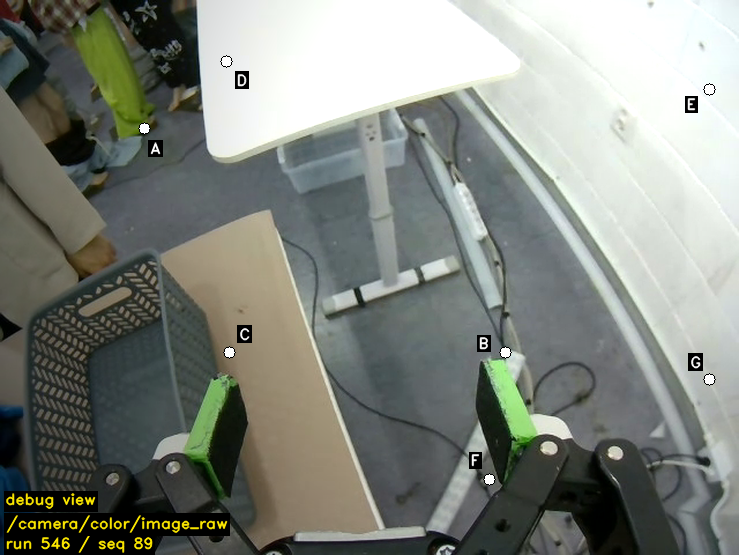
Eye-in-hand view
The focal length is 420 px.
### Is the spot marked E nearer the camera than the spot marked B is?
yep

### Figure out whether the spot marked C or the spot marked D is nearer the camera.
spot marked C

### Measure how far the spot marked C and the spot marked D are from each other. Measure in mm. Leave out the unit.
740

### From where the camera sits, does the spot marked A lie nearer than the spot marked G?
nope

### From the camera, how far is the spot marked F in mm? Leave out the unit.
1100

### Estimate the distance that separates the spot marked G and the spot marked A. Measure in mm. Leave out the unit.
2790

